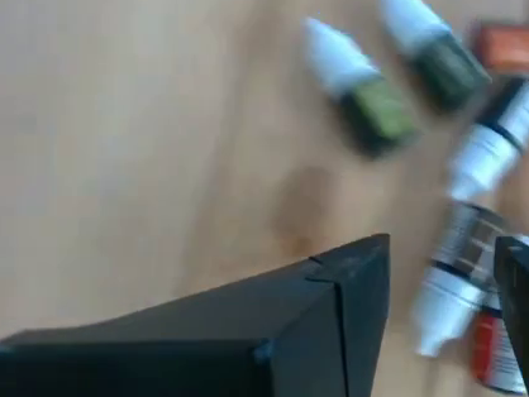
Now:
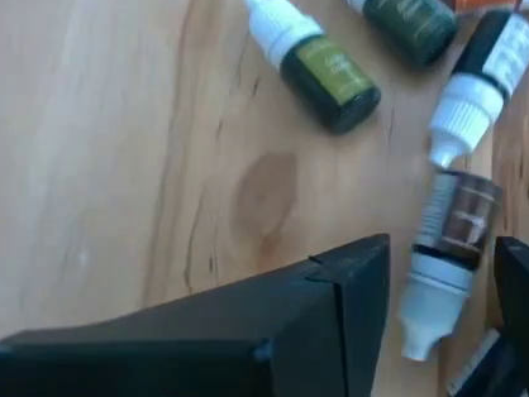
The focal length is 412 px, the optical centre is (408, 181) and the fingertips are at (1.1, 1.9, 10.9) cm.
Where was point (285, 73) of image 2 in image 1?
[340, 104]
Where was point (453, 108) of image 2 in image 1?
[474, 153]
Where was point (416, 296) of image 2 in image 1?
[432, 304]
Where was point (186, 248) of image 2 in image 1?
[226, 244]
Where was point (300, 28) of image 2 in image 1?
[362, 68]
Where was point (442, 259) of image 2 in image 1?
[457, 277]
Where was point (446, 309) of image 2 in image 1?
[455, 317]
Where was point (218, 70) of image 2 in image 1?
[268, 81]
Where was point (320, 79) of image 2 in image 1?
[372, 114]
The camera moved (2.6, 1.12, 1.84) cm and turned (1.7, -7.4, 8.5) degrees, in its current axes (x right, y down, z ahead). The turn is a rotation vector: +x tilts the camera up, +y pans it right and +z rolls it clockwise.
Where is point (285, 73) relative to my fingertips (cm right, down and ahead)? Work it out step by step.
In image 1: (340, 104)
Lens distortion: small
With the camera's turn undone = (340, 104) rotated by (-1.7, 7.4, -8.5) degrees = (384, 124)
Disparity in x = 384 - 285 = 99 px
Pixels from centre = 384 - 408 = -24 px
Depth = (focal length × move right - pixels from centre × move ahead) / disparity = (412 × 2.6 - (-24) × 1.84) / 99 = (1071.2 - (-44.16)) / 99 = 1115.36 / 99 = 11.3 cm
Right of the camera = (x - centre x) × depth / focal length = (285 - 408) × 11.3 / 412 = -3.4 cm
Down from the camera = (y - centre y) × depth / focal length = (73 - 181) × 11.3 / 412 = -3.0 cm
From the fingertips = (right, down, depth) - fingertips = (-3.4, -3.0, 11.3) - (1.1, 1.9, 10.9) = (-4.5, -4.9, 0.4) cm
Between the fingers? no
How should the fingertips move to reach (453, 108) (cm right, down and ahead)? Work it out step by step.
In image 1: (474, 153)
Lens distortion: small
With the camera's turn undone = (474, 153) rotated by (-1.7, 7.4, -8.5) degrees = (526, 151)
Disparity in x = 526 - 453 = 73 px
Pixels from centre = 526 - 408 = 118 px
Depth = (focal length × move right - pixels from centre × move ahead) / disparity = (412 × 2.6 - 118 × 1.84) / 73 = (1071.2 - 217.12) / 73 = 854.08 / 73 = 11.7 cm
Right of the camera = (x - centre x) × depth / focal length = (453 - 408) × 11.7 / 412 = 1.3 cm
Down from the camera = (y - centre y) × depth / focal length = (108 - 181) × 11.7 / 412 = -2.1 cm
From the fingertips = (right, down, depth) - fingertips = (1.3, -2.1, 11.7) - (1.1, 1.9, 10.9) = (0.2, -4.0, 0.8) cm
Between the fingers? no
